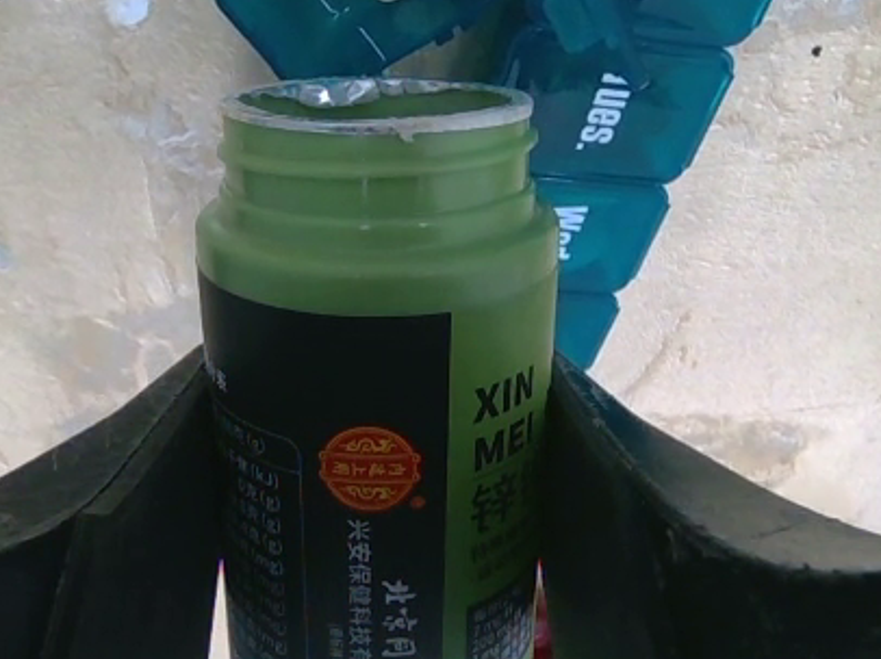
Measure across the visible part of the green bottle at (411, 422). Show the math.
True size ~ 4.3 cm
Endpoints: (218, 422), (543, 422)
Size in pixels = 543 - 218 = 325 px
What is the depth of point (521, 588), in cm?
12.1
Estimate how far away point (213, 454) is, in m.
0.119
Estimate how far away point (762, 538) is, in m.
0.067
